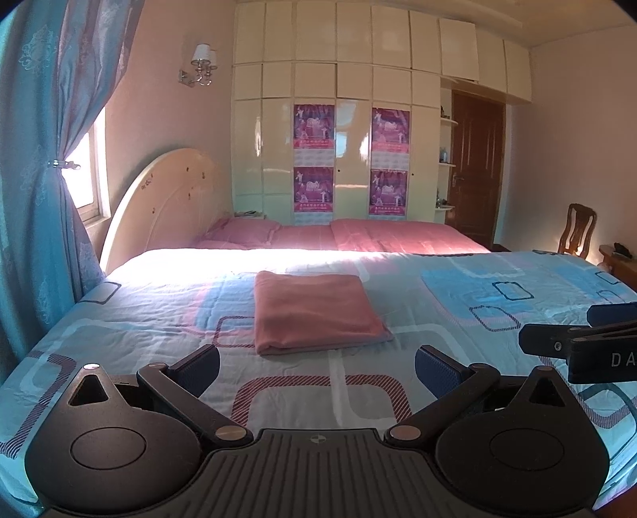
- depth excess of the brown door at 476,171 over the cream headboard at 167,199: 6.3 feet
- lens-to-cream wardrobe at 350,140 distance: 8.9 feet
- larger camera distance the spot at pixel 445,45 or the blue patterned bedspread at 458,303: the spot at pixel 445,45
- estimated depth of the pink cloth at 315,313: 2.0 feet
